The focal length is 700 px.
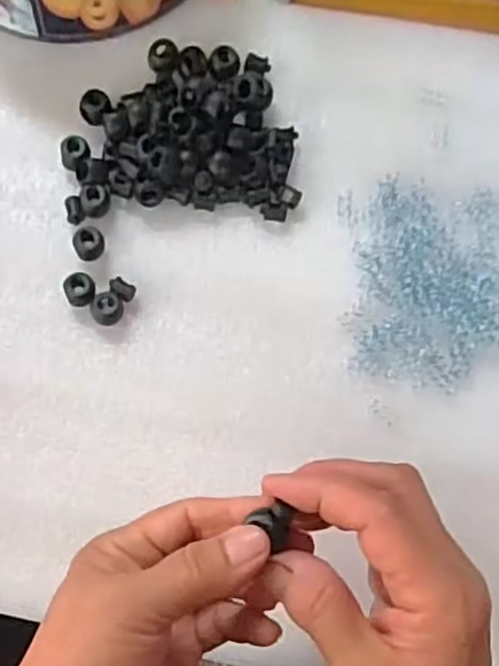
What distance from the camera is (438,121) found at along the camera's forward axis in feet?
1.490

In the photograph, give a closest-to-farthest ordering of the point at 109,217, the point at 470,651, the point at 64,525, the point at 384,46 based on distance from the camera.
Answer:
the point at 470,651
the point at 64,525
the point at 109,217
the point at 384,46

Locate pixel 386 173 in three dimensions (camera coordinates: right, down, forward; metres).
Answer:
(0.072, -0.081, 0.440)

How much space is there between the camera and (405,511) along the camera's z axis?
25.2 centimetres

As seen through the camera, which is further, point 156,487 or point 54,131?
point 54,131

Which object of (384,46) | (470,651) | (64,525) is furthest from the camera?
(384,46)

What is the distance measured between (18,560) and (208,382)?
14.1 cm

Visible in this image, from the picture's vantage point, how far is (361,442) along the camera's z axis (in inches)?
15.12

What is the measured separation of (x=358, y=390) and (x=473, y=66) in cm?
19.8

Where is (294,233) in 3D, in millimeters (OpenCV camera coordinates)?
(22, -50, 424)

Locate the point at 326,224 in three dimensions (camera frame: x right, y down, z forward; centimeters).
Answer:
(3.9, -5.4, 42.7)

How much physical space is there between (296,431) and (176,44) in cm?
23.3

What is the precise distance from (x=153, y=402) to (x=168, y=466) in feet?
0.120

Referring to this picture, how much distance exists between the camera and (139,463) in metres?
0.374

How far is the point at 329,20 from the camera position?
47.9 cm

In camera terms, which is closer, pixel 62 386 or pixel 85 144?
pixel 62 386

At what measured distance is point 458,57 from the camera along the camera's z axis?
1.542ft

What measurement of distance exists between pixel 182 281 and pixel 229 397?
0.234 ft

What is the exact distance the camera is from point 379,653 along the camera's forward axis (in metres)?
0.235

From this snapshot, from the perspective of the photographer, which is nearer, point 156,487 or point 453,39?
point 156,487

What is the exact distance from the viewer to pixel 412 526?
247mm

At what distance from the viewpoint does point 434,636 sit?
234mm

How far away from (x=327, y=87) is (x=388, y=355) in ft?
0.530
